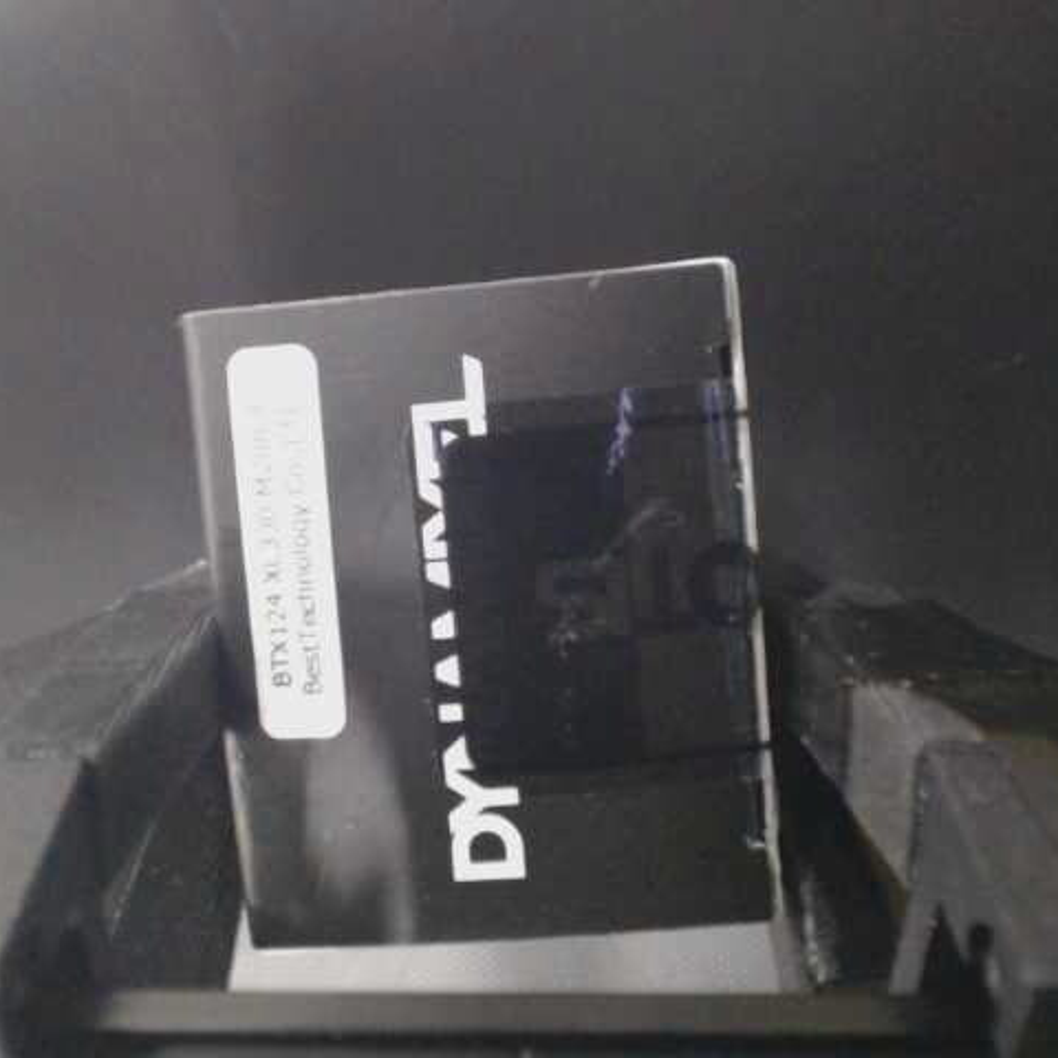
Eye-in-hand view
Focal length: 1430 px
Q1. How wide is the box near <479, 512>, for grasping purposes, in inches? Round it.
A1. ~2 inches

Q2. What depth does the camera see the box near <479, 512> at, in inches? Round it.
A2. ~5 inches

